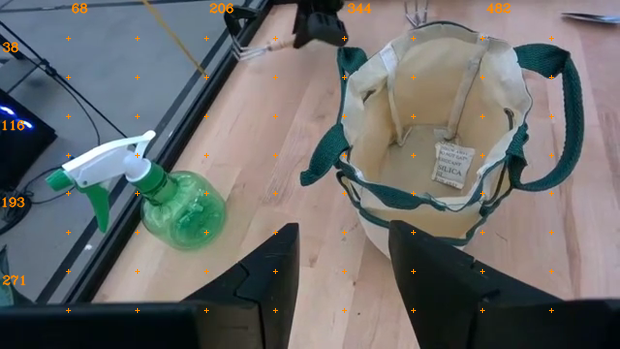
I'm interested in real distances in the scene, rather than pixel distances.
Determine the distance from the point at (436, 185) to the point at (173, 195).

Approx. 294 mm

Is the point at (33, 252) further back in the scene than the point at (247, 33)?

Yes

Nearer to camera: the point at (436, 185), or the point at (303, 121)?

The point at (436, 185)

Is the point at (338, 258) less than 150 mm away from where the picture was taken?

No

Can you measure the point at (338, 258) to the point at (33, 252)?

Approx. 1877 mm

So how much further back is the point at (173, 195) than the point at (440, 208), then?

Approx. 142 mm

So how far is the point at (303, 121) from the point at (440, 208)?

Approx. 297 mm

